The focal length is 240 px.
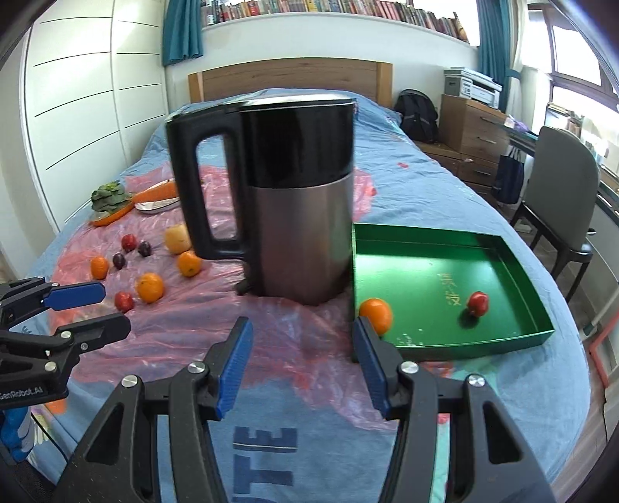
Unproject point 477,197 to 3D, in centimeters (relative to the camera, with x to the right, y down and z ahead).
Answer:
(51.7, -18.4, 54.5)

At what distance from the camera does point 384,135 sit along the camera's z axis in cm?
107.1

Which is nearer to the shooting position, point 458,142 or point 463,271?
point 463,271

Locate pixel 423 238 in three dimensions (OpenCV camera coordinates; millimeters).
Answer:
(203, -36, 361)

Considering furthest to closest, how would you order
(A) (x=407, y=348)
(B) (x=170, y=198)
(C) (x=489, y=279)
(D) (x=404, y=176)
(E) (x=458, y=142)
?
(E) (x=458, y=142) → (D) (x=404, y=176) → (B) (x=170, y=198) → (C) (x=489, y=279) → (A) (x=407, y=348)

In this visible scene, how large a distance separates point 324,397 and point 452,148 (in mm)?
1835

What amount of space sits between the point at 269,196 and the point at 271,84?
67.05 inches

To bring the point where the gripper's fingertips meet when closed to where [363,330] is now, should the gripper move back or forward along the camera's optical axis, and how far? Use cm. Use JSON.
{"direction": "back", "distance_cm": 2.5}

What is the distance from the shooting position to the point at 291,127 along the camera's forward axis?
16.5cm

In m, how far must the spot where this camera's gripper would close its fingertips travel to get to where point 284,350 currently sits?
0.122

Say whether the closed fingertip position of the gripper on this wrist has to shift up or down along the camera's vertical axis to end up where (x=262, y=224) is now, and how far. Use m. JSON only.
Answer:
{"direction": "up", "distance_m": 0.071}

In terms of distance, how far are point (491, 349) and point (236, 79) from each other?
1.983 meters

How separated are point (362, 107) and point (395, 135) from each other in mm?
259

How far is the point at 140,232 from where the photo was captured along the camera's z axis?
42.4 centimetres

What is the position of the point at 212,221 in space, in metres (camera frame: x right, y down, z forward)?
(-0.166, -0.070, 0.417)

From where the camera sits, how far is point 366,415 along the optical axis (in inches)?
6.91

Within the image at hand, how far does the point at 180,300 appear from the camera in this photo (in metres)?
0.288

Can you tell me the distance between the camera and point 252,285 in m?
0.296

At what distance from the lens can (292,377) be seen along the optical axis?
20.6cm

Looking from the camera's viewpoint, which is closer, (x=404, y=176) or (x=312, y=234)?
(x=312, y=234)

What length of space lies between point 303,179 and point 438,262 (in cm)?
26.3

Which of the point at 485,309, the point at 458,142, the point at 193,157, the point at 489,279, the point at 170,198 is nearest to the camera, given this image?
the point at 193,157

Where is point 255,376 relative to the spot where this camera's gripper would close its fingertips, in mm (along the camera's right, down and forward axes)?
(-48, 78, 83)

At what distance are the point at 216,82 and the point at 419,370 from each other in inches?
79.48

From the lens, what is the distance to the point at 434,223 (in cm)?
41.4

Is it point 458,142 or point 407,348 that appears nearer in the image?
point 407,348

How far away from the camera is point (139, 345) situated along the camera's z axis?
0.233 meters
